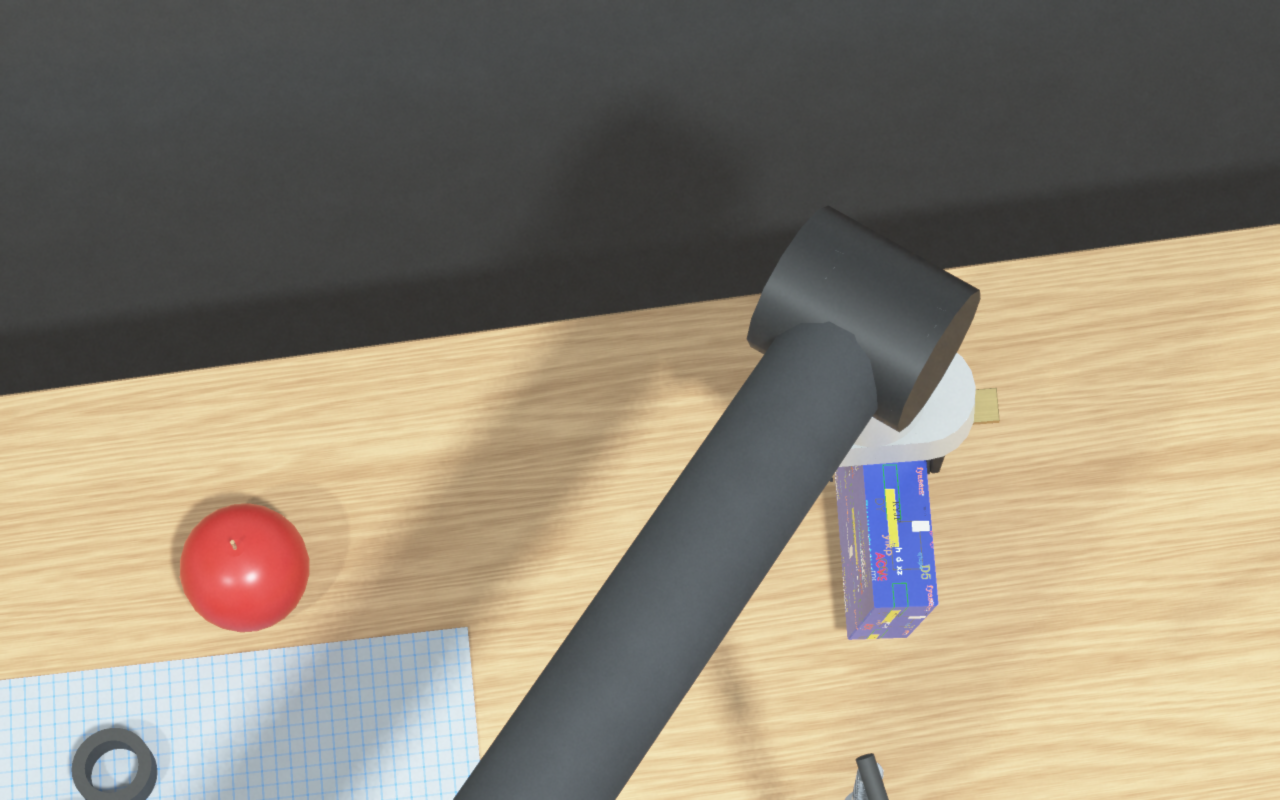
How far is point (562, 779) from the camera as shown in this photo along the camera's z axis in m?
1.104

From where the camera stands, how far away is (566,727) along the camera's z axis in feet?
3.648

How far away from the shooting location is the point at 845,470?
5.090 feet

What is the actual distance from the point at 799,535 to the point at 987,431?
0.139 meters

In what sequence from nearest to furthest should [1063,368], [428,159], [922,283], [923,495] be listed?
[922,283], [923,495], [1063,368], [428,159]

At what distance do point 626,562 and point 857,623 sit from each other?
39.4cm

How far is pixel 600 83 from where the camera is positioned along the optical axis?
1.850 m

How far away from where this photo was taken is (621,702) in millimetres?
1121

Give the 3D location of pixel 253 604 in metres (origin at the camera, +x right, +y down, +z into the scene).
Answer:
(-0.230, 0.122, 1.559)

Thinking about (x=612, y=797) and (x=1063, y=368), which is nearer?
(x=612, y=797)

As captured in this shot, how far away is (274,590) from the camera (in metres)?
1.561

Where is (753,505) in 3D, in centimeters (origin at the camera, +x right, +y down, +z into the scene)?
(5.0, 4.7, 116.3)

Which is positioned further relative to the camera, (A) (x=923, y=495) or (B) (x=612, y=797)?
(A) (x=923, y=495)

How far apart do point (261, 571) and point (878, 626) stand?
0.367 metres

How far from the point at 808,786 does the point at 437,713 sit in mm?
228

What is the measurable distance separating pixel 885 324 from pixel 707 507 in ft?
0.400

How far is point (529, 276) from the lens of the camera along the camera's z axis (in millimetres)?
2119

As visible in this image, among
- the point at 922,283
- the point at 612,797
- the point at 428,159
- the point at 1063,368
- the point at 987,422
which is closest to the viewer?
the point at 612,797

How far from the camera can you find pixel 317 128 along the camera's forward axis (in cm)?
185.3

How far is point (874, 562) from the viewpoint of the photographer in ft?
4.850

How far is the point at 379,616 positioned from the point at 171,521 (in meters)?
0.148

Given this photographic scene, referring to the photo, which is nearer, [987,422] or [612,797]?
[612,797]

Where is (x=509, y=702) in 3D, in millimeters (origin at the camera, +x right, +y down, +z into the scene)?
(-79, 184, 1592)
